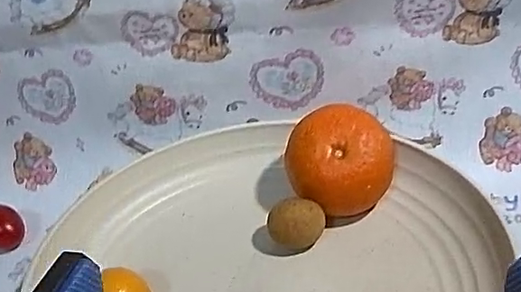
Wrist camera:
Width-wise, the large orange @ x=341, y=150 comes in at 4.9 cm.
